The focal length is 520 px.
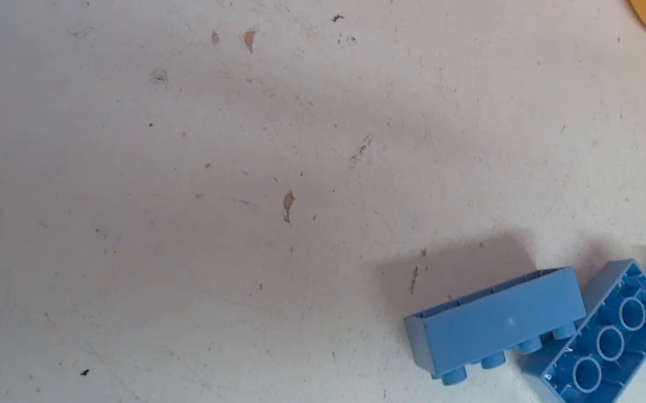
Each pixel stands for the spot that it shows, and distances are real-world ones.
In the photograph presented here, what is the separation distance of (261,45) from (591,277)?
0.556ft

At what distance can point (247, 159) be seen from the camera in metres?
0.216

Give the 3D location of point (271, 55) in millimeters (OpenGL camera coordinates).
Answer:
(-17, 54, -223)

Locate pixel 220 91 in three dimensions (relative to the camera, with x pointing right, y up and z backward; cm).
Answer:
(-3.6, 3.9, -22.0)

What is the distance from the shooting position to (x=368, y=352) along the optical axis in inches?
8.16

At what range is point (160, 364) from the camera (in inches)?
8.01

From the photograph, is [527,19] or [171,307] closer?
[171,307]

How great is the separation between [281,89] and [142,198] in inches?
2.45

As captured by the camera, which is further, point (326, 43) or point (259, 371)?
point (326, 43)

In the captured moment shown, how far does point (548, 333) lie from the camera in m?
0.185

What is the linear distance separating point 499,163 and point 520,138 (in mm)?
16

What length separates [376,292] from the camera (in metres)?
0.211

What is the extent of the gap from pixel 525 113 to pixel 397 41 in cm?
6.5

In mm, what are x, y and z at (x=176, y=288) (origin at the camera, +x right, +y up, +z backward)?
(-48, -29, -207)

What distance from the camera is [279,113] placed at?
0.720 ft

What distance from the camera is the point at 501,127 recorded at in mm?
225

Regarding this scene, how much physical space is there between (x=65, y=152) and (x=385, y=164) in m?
0.111

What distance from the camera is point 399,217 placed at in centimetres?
21.6

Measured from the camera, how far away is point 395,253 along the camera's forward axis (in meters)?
0.214

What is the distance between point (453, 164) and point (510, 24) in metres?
0.071
